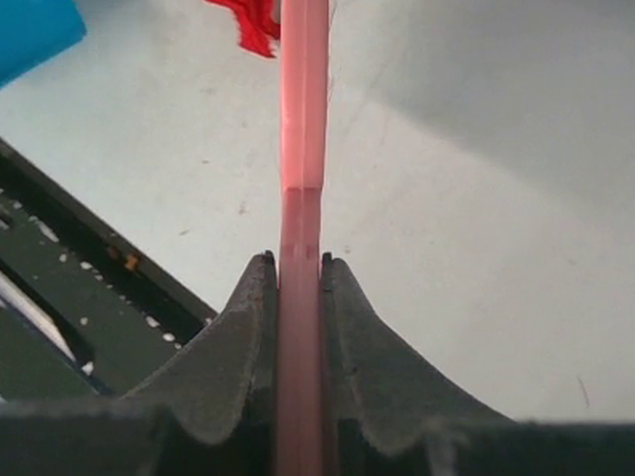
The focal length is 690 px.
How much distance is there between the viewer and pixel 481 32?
28.2 cm

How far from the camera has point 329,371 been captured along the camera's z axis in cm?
9.0

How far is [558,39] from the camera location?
0.885 ft

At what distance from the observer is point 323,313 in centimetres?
10.8

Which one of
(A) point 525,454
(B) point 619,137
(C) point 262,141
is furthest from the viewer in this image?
(C) point 262,141

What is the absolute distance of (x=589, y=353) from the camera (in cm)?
28.7

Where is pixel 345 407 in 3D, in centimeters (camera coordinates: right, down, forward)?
(0.3, 1.8, 7.6)

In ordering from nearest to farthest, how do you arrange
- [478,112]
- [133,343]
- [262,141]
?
[478,112] < [262,141] < [133,343]

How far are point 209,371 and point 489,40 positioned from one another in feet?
0.768

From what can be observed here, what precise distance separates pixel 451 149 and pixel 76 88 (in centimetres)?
21.6

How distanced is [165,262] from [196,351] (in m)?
0.289

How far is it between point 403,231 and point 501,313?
0.055 metres

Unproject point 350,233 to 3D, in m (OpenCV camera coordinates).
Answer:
(0.015, -0.003, 0.324)

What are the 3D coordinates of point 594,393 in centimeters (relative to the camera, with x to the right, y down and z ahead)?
(11.4, 6.4, 29.0)

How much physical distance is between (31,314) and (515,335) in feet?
0.942

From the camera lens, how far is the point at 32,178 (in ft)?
1.396

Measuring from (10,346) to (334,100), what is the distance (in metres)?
0.266

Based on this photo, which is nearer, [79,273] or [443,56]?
[443,56]

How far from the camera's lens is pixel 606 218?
0.901 feet

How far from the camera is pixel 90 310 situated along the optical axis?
0.402m

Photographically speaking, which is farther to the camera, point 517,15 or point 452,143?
point 452,143

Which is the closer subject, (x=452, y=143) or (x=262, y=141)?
(x=452, y=143)

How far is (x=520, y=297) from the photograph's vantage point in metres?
0.295
